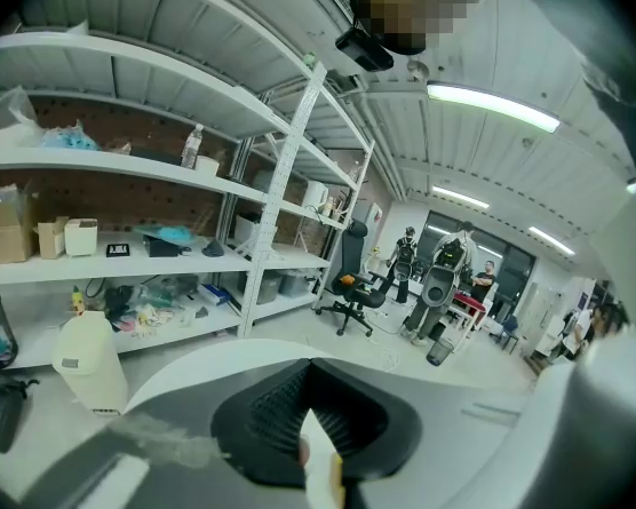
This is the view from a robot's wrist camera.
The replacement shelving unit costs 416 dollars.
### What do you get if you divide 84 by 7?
It's 12

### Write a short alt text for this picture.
A wide-angle view of a workshop with white metal shelving, an office chair and people in the background.

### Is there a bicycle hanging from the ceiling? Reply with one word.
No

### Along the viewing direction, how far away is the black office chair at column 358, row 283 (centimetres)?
152 cm.

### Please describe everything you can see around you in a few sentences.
I'm in a bright indoor workspace with a corrugated white ceiling and long strip lights. Tall white metal shelves on the left hold boxes, a bottle and assorted clutter, and a black office chair stands near the end of them. Several people are further back in the room, some of them wearing backpack-like gear.

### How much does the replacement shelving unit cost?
The replacement shelving unit costs 416 dollars.

